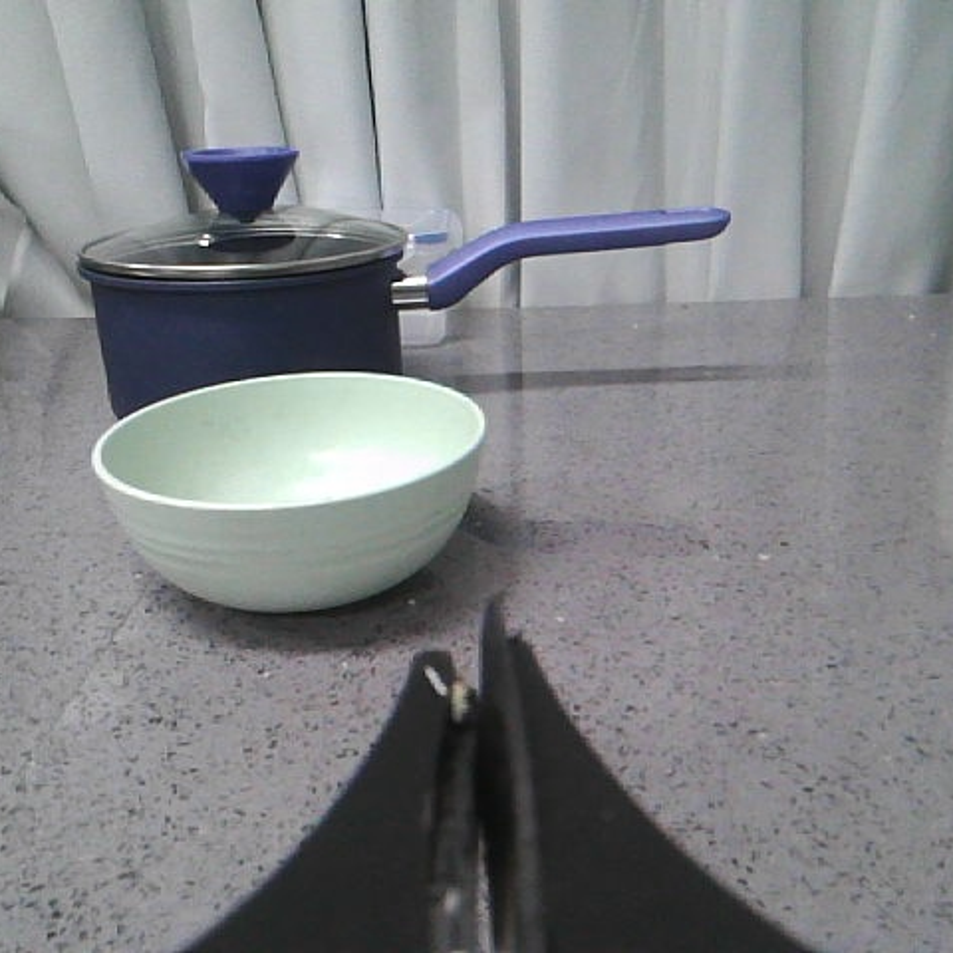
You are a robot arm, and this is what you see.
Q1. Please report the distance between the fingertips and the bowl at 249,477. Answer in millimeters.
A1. 291 millimetres.

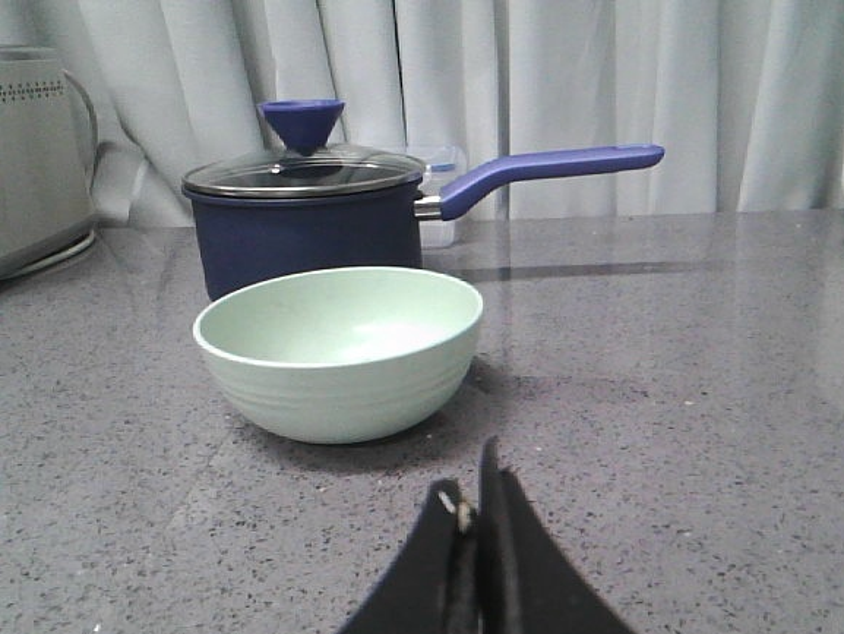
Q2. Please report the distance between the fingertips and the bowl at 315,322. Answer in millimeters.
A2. 296 millimetres.

